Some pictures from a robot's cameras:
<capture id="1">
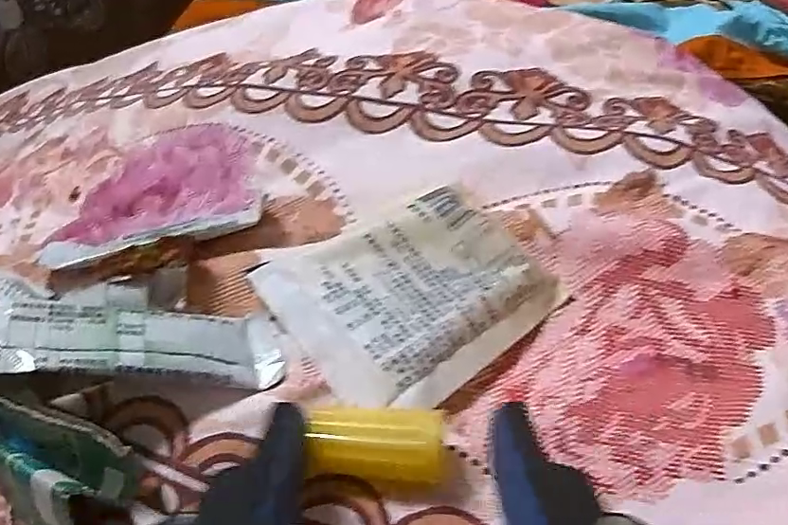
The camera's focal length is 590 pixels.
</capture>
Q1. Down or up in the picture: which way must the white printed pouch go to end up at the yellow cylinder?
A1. down

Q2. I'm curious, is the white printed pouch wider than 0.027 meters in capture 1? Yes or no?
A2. yes

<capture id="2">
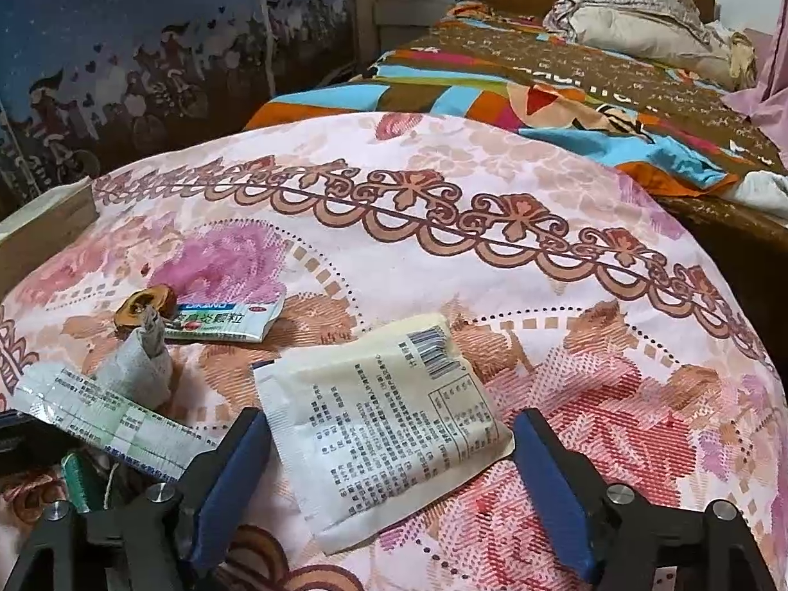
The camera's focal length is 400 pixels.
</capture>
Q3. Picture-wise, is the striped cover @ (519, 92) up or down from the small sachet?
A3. up

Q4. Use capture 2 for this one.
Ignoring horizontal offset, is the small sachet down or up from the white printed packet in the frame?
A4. up

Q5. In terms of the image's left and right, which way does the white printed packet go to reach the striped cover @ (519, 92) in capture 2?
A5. right

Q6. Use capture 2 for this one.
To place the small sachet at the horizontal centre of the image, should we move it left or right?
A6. right

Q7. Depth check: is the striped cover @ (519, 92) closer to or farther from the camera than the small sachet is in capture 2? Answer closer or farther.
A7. farther

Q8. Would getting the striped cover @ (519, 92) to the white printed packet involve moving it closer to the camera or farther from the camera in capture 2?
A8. closer

